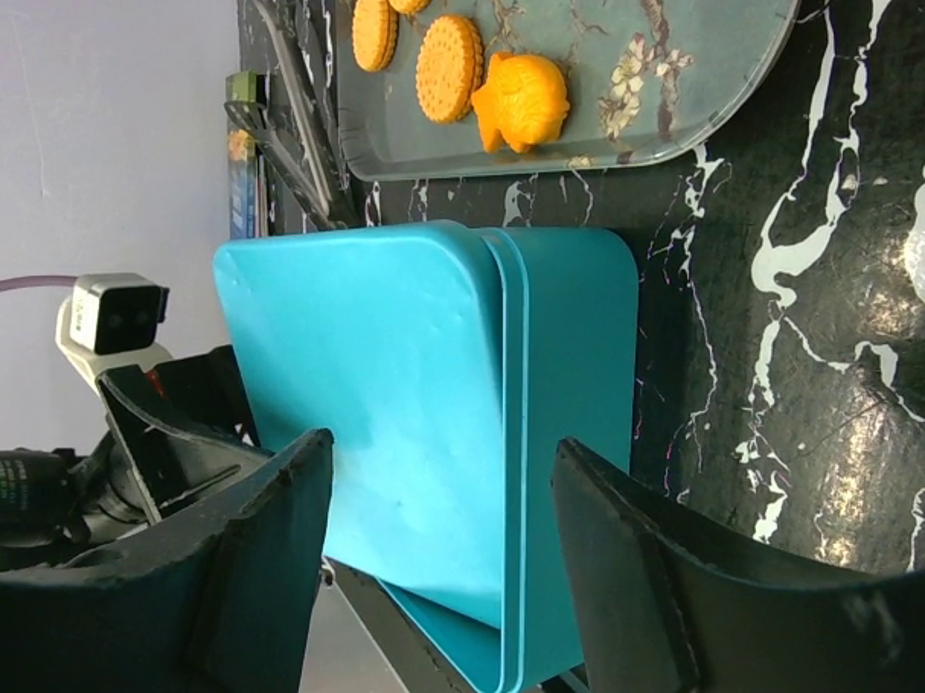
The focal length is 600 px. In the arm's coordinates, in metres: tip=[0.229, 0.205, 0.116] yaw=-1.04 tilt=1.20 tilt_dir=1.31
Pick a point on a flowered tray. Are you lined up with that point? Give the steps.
Flowered tray: pixel (659, 67)
Going straight down, the gripper lands at: (710, 401)
Gap right in the image ≈ -0.018 m
Gap up in the image ≈ 0.109 m
Image right, in the arm's axes = (cos(yaw), sin(yaw)) = (cos(-1.04), sin(-1.04)) = (0.506, -0.862)
Image up, in the arm's axes = (-sin(yaw), cos(yaw)) = (0.862, 0.506)
Move = gap right × image right + gap up × image up = -0.018 × (0.506, -0.862) + 0.109 × (0.862, 0.506) = (0.085, 0.071) m
New position = tip + move = (0.229, 0.205) + (0.085, 0.071) = (0.314, 0.276) m
Length of the move = √(0.085² + 0.071²) = 0.111 m
Lined up (within 0.02 m)? 0.111 ≥ 0.02, so no
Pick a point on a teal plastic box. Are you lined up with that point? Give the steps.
Teal plastic box: pixel (453, 349)
Going straight down, the gripper lands at: (710, 401)
Gap right in the image ≈ -0.052 m
Gap up in the image ≈ 0.016 m
Image right, in the arm's axes = (cos(yaw), sin(yaw)) = (cos(-1.04), sin(-1.04)) = (0.506, -0.862)
Image up, in the arm's axes = (-sin(yaw), cos(yaw)) = (0.862, 0.506)
Move = gap right × image right + gap up × image up = -0.052 × (0.506, -0.862) + 0.016 × (0.862, 0.506) = (-0.013, 0.053) m
New position = tip + move = (0.229, 0.205) + (-0.013, 0.053) = (0.216, 0.258) m
Length of the move = √((-0.013)² + 0.053²) = 0.055 m
Lined up (within 0.02 m)? 0.055 ≥ 0.02, so no
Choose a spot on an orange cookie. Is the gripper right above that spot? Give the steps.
Orange cookie: pixel (453, 52)
Going straight down, the gripper lands at: (710, 401)
Gap right in the image ≈ -0.125 m
Gap up in the image ≈ 0.145 m
Image right, in the arm's axes = (cos(yaw), sin(yaw)) = (cos(-1.04), sin(-1.04)) = (0.506, -0.862)
Image up, in the arm's axes = (-sin(yaw), cos(yaw)) = (0.862, 0.506)
Move = gap right × image right + gap up × image up = -0.125 × (0.506, -0.862) + 0.145 × (0.862, 0.506) = (0.062, 0.181) m
New position = tip + move = (0.229, 0.205) + (0.062, 0.181) = (0.291, 0.386) m
Length of the move = √(0.062² + 0.181²) = 0.191 m
Lined up (within 0.02 m)? 0.191 ≥ 0.02, so no
